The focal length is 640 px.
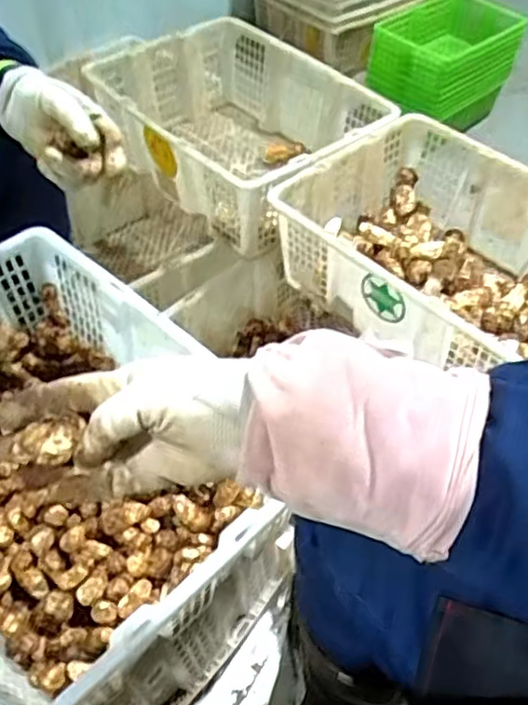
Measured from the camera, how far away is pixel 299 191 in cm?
102.0

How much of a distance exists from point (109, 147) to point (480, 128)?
56.88 inches

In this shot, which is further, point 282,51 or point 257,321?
point 282,51

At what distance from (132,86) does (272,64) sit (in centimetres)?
28.7

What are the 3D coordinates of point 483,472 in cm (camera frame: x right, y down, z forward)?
(11.6, 6.4, 32.9)

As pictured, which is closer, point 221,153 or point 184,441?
point 184,441

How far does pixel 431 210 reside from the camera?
45.59 inches

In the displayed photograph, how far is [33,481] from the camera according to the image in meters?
0.38

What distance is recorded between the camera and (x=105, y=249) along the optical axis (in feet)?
4.75

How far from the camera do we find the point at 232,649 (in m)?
0.79

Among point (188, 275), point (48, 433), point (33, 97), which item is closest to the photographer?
point (48, 433)

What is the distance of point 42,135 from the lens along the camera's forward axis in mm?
652

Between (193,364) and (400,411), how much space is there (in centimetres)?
12.2

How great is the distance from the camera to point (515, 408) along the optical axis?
0.34 metres

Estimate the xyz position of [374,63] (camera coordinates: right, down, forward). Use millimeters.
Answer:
(277, -704, 1654)

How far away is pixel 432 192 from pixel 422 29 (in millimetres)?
781

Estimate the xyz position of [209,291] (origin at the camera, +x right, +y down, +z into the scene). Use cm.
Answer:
(-8.9, -9.7, 108.0)

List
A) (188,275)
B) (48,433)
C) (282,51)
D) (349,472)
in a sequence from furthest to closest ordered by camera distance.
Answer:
(282,51)
(188,275)
(48,433)
(349,472)

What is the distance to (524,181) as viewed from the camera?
102.6 cm

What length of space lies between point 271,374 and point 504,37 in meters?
1.62

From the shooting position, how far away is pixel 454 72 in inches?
63.66

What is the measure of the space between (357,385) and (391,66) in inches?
58.66

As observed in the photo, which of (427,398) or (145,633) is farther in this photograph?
(145,633)
